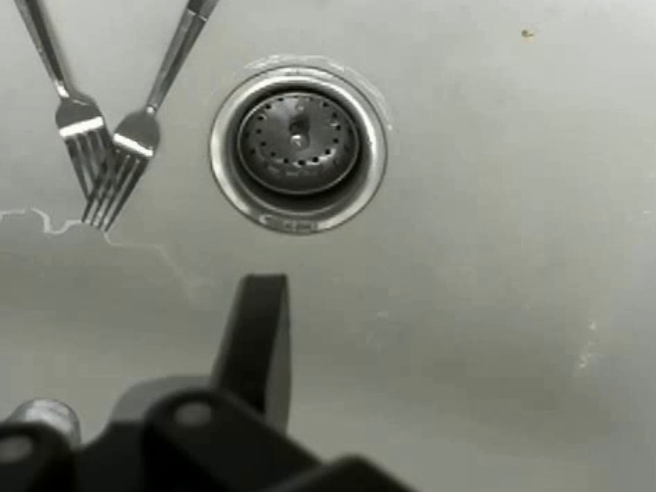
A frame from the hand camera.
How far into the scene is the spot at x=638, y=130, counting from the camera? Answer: Around 602 millimeters
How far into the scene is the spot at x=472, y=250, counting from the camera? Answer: Around 659 millimeters
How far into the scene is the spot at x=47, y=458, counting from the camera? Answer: Around 109 millimeters
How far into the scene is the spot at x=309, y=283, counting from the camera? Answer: Around 683 millimeters
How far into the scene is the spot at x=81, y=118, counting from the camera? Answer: Around 651 millimeters
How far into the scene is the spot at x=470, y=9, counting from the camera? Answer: Around 602 millimeters
